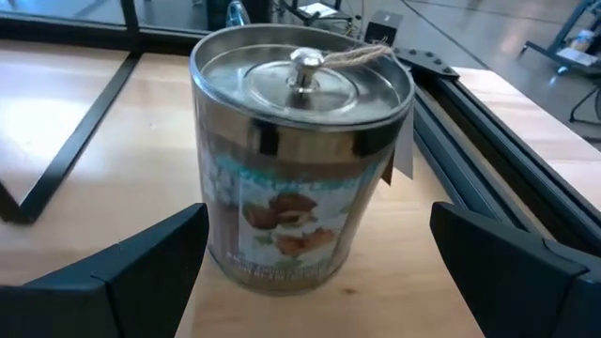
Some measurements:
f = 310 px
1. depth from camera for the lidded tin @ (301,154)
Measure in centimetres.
8.5 centimetres
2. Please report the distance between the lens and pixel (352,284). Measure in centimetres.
14.3 centimetres
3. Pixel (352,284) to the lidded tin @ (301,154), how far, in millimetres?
86 millimetres
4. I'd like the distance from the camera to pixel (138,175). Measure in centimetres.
17.4 centimetres
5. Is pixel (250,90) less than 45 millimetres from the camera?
no
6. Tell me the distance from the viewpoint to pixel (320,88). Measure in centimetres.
9.9 centimetres
